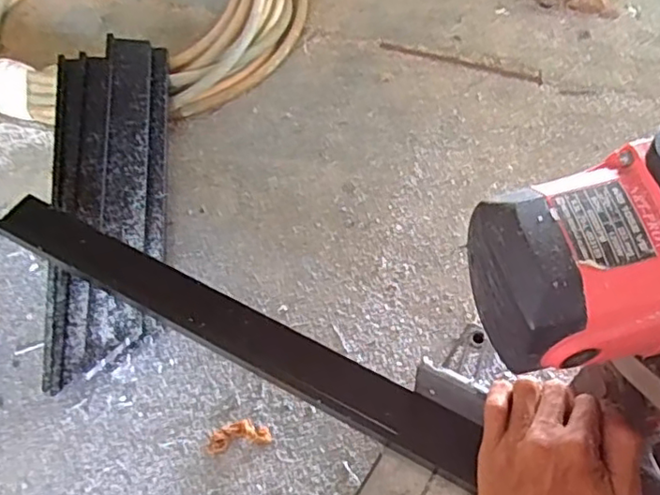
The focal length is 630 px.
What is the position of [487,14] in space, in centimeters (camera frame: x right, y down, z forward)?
(21.1, -30.2, 84.4)

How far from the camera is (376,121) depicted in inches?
30.03

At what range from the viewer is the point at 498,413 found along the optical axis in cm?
39.2

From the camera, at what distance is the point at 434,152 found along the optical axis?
72.4cm

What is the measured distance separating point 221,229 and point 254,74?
225mm

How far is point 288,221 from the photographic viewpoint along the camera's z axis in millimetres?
692

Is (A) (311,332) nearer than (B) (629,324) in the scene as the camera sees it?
No

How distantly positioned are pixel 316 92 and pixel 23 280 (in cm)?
39.2

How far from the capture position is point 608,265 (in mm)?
299

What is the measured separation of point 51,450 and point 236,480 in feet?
0.559

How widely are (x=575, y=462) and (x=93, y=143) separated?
1.836ft

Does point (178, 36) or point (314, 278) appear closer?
point (314, 278)

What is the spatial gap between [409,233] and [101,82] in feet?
1.183

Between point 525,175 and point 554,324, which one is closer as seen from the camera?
point 554,324

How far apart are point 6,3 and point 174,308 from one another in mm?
614

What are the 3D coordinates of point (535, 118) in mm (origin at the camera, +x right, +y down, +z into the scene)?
(245, -150, 737)

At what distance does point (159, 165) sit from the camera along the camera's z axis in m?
0.706

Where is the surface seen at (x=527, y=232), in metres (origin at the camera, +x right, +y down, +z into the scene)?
(0.102, -0.008, 0.315)

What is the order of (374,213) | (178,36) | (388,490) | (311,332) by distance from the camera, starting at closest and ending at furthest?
(388,490) → (311,332) → (374,213) → (178,36)

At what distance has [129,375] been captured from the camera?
602 millimetres

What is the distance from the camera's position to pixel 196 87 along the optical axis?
77.7cm

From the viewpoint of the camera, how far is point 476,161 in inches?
27.94

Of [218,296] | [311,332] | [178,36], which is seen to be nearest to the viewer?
[218,296]
